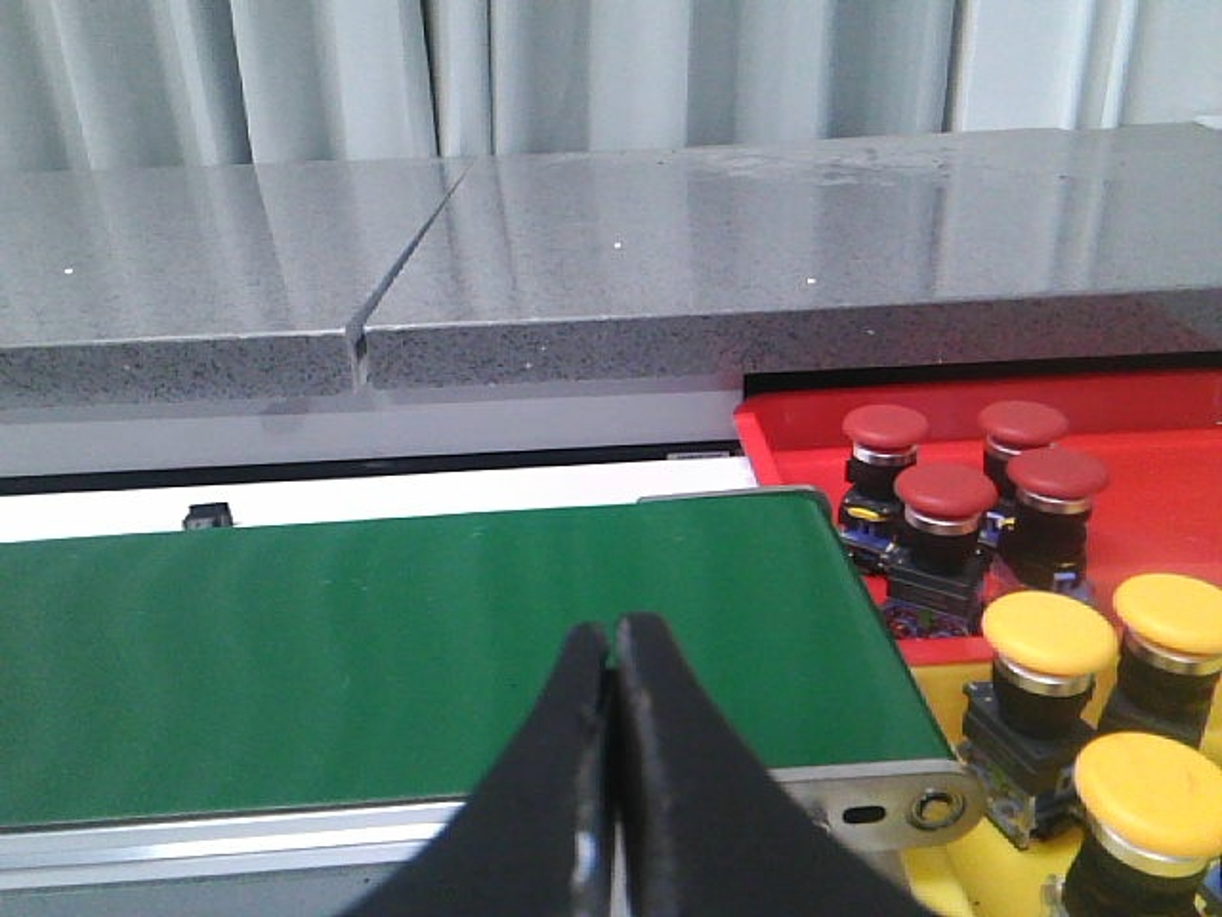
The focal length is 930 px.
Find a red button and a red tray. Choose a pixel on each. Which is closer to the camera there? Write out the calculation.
Red button: pixel (944, 491), depth: about 36.0 cm
Red tray: pixel (1148, 421), depth: about 55.8 cm
Comparison: 36.0 < 55.8
Closer to the camera: red button
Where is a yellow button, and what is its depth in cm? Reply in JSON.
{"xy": [1152, 788], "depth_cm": 22.6}
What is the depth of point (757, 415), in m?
0.55
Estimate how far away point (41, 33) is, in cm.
104.6
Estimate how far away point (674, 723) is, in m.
0.09
